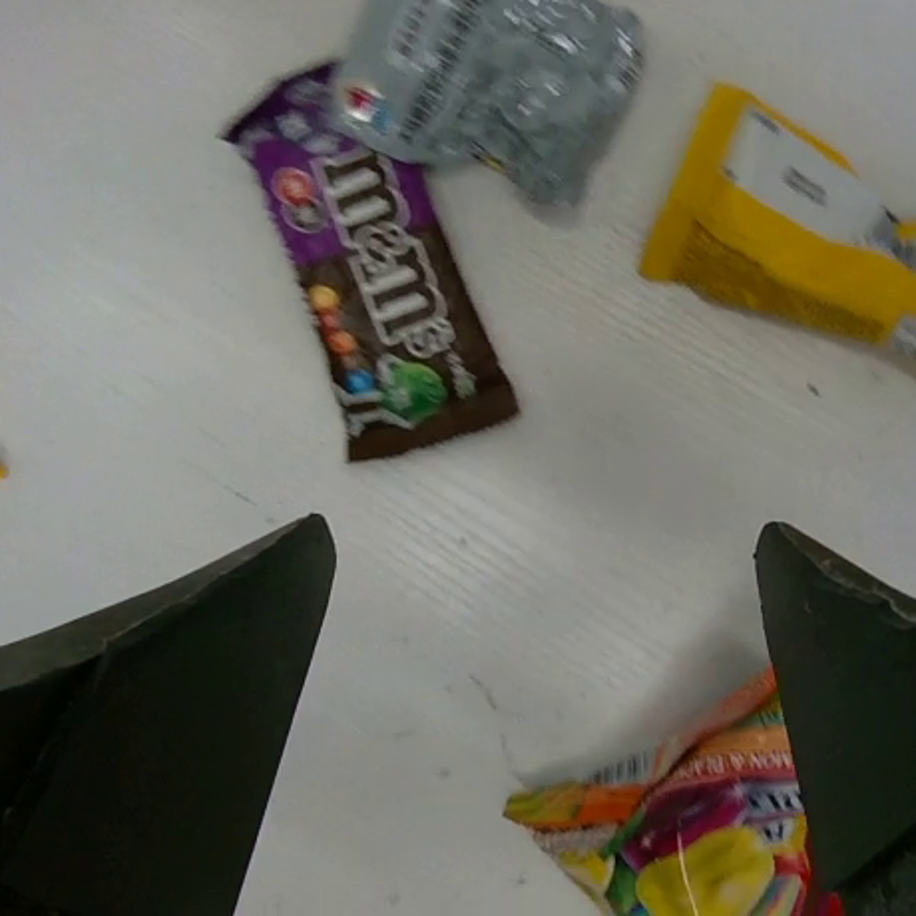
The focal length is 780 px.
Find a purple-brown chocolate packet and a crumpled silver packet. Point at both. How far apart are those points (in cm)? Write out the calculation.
Purple-brown chocolate packet: at (377, 291), depth: about 26.0 cm
Crumpled silver packet: at (486, 52), depth: about 24.7 cm
Gap across the image: about 8.3 cm
Depth gap = 26.0 - 24.7 = 1.3 cm
Straight-line distance = sqrt(gap across the image^2 + depth gap^2) = sqrt(8.3^2 + 1.3^2) = 8.4 cm
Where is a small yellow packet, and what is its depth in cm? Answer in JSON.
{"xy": [867, 259], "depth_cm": 23.3}
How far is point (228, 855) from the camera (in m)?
0.107
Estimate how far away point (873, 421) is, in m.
0.268
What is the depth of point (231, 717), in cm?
10.7
